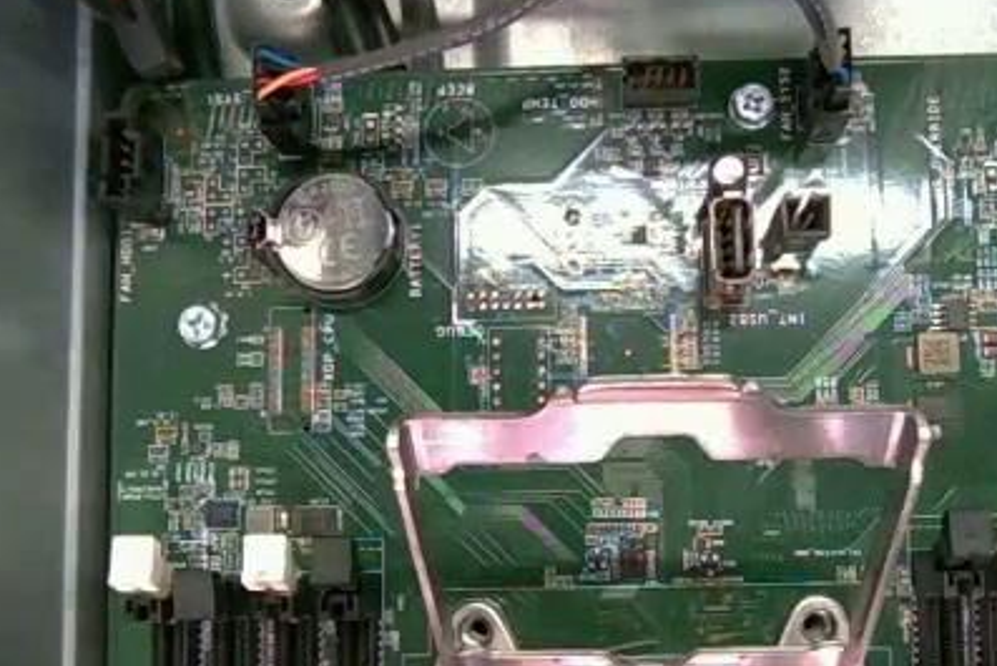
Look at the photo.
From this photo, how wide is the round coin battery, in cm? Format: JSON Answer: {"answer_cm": 2.1}
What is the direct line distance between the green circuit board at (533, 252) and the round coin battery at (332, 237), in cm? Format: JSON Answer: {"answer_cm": 3.3}
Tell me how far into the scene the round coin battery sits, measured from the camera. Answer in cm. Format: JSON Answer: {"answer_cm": 16.3}
